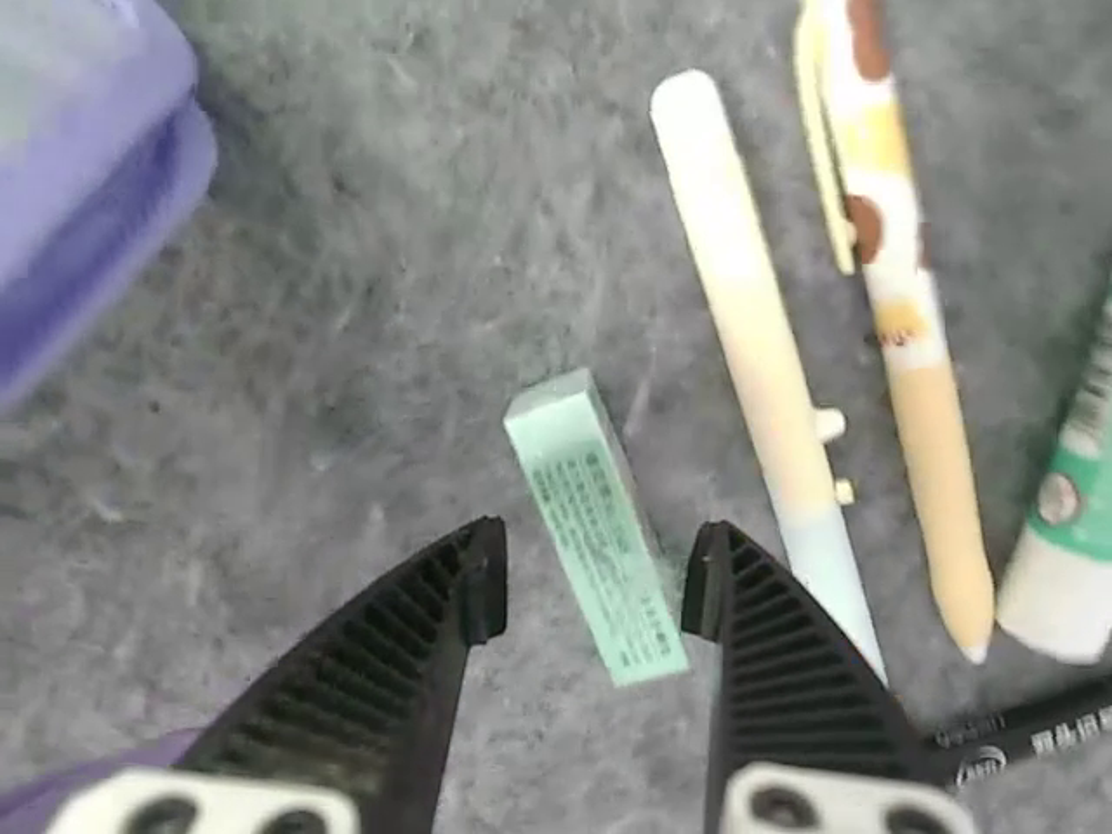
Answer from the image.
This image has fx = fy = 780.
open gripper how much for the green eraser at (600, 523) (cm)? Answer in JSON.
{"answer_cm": 1.6}

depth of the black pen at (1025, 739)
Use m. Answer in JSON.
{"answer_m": 0.168}

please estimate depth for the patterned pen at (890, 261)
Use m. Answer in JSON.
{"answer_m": 0.135}

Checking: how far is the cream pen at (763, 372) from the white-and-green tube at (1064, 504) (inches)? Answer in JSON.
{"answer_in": 2.4}

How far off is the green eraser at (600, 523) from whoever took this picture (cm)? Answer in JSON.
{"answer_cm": 14.0}

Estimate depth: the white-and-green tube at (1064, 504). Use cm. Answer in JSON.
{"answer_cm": 14.6}

